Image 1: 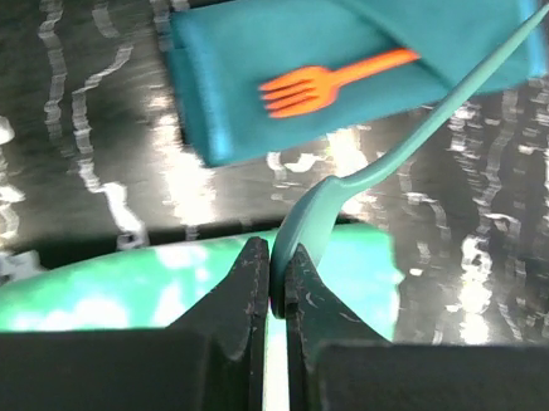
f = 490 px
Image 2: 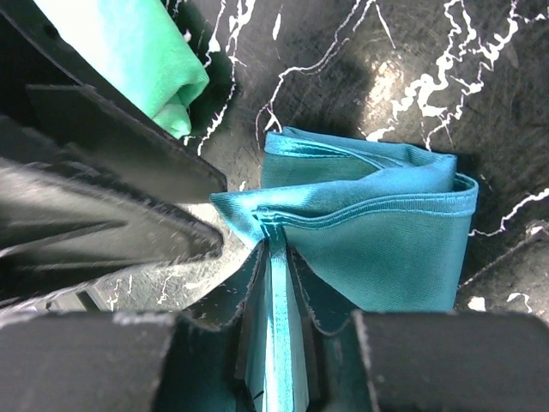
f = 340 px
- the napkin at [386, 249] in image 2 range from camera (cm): 12
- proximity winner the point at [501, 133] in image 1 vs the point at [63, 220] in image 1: point at [63, 220] in image 1
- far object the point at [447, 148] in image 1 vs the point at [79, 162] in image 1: point at [447, 148] in image 1
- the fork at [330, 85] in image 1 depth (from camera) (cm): 27
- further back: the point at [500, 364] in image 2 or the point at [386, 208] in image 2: point at [386, 208] in image 2
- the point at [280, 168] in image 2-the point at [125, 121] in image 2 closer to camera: point at [125, 121] in image 2
